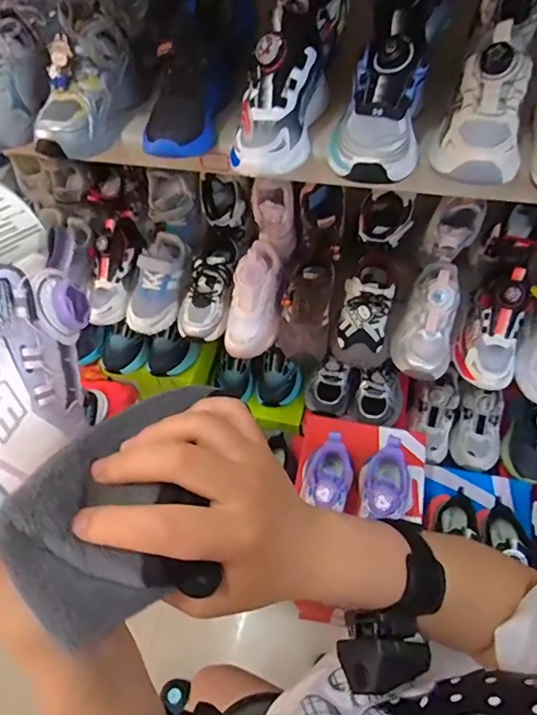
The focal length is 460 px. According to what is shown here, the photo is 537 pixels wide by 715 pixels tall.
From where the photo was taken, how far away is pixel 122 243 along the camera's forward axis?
2.721 ft

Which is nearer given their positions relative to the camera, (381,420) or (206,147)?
(206,147)

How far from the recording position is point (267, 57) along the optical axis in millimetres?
489

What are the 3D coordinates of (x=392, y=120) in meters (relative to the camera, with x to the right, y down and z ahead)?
(0.124, -0.238, 0.468)

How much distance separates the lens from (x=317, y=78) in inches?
21.12

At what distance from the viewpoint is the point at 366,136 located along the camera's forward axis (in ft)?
1.559

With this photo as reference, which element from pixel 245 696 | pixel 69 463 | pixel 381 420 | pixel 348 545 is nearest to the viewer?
pixel 69 463

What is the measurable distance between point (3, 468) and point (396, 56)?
1.660ft

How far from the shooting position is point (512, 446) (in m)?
1.008

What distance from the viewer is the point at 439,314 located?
0.719 metres

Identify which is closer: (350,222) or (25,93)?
(25,93)

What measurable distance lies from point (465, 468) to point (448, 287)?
489 millimetres

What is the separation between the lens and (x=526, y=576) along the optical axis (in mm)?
347

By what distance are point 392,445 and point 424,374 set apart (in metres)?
0.139

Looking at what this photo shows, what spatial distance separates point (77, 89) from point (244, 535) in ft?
1.805

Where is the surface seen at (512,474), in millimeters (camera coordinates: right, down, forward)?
(530, 255, 1009)

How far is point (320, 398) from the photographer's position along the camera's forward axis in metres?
1.027

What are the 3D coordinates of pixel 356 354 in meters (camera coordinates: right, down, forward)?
(0.144, -0.006, 0.762)

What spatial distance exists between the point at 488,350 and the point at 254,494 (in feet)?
1.970

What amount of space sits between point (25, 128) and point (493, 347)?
0.708 m

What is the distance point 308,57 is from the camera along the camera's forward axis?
0.487m

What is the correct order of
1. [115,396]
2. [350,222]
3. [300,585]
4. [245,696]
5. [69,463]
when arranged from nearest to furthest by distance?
[69,463]
[300,585]
[245,696]
[350,222]
[115,396]

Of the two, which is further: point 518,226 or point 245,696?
point 518,226
